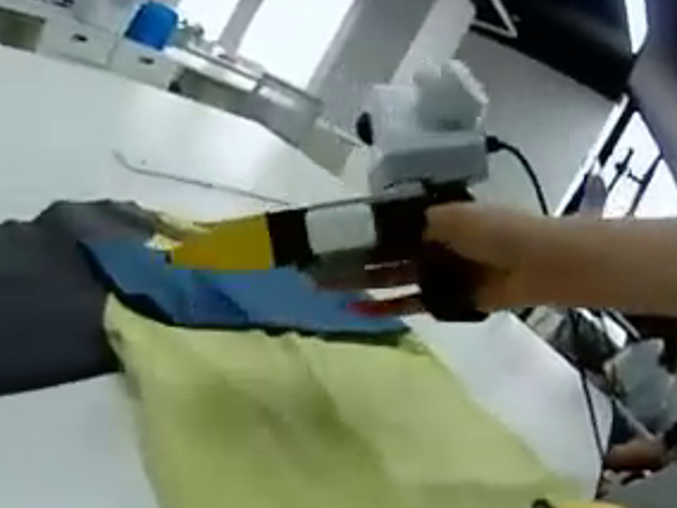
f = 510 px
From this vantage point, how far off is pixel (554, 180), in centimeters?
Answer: 486.9 cm or so.
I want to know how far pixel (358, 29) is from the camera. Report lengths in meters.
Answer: Somewhere near 4.703 m.
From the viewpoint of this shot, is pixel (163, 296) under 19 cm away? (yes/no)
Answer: No
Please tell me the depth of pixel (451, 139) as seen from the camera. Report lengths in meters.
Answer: The camera is 0.288 m from pixel (451, 139).
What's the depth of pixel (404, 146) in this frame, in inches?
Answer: Roughly 11.2 in.
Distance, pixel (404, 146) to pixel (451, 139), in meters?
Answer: Around 0.030 m, point to point.
